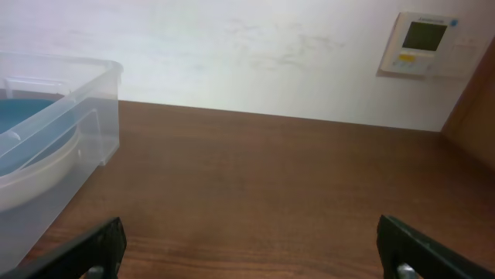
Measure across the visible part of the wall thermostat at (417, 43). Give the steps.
Real size ≈ 13.6 cm
Edge pixels: (389, 40), (450, 48)
Size in the image = √((450 - 389)² + (48 - 40)²) = 62 px
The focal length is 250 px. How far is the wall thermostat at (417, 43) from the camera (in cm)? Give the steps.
Distance from the camera = focal length · real size / size in the image = 250 · 13.6 / 62 = 54.8 cm
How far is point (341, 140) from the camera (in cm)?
54.9
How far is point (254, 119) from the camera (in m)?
0.591
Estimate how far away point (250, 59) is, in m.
0.556
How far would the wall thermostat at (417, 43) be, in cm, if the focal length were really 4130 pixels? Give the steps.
Distance from the camera = focal length · real size / size in the image = 4130 · 13.6 / 62 = 905.9 cm
